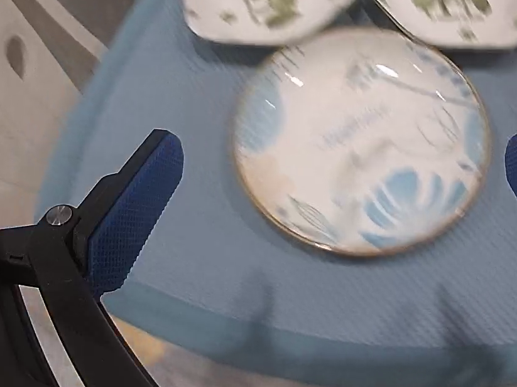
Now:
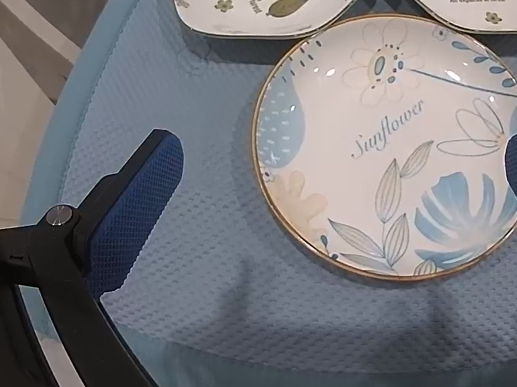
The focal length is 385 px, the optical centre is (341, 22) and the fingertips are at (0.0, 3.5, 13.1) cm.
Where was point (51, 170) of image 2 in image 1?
[68, 158]
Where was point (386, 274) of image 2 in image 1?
[331, 247]
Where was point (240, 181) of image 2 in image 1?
[224, 160]
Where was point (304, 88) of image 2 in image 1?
[285, 88]
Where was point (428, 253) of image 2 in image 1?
[370, 235]
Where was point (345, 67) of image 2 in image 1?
[322, 73]
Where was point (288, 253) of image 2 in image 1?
[252, 220]
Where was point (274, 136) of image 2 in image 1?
[255, 126]
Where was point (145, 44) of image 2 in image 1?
[161, 47]
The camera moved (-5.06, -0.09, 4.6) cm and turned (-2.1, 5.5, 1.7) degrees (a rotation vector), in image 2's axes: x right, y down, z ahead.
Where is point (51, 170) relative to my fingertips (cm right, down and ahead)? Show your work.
Same point in image 1: (68, 158)
Lens distortion: too large to triangulate
Estimated depth ≈ 21.4 cm
Right of the camera ≈ -21.9 cm
Down from the camera ≈ 11.2 cm
Offset = (right, down, depth) - fingertips = (-21.9, 11.2, 21.4) - (0.0, 3.5, 13.1) = (-21.9, 7.7, 8.3) cm
Between the fingers? no
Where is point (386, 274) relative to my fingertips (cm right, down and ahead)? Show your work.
Same point in image 1: (331, 247)
Lens distortion: too large to triangulate
Estimated depth ≈ 17.5 cm
Right of the camera ≈ 2.4 cm
Down from the camera ≈ 13.6 cm
Offset = (right, down, depth) - fingertips = (2.4, 13.6, 17.5) - (0.0, 3.5, 13.1) = (2.4, 10.1, 4.4) cm
Between the fingers? no
